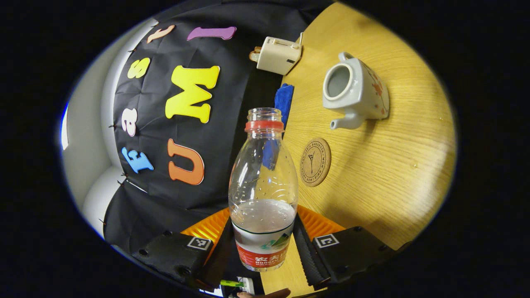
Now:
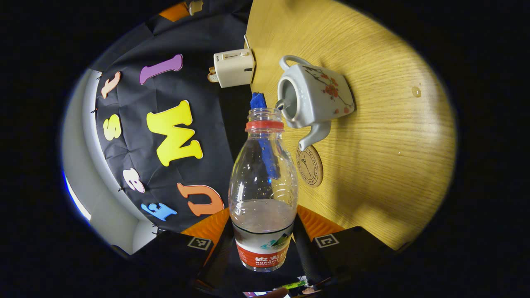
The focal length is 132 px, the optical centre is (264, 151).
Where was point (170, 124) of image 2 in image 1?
[192, 81]
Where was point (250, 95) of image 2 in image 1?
[279, 84]
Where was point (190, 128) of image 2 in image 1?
[209, 91]
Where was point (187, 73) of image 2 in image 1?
[232, 45]
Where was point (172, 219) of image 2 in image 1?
[145, 174]
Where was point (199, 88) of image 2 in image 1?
[236, 61]
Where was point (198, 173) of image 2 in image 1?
[194, 136]
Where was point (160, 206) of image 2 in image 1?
[141, 156]
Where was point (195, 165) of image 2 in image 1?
[196, 127]
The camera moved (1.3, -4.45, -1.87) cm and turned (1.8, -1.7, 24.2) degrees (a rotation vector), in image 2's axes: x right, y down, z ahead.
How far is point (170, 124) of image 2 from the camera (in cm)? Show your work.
Same point in image 1: (192, 81)
Lens distortion: too large to triangulate
Depth ≈ 56.2 cm
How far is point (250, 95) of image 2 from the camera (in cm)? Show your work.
Same point in image 1: (279, 84)
Lens distortion: too large to triangulate
Depth ≈ 61.9 cm
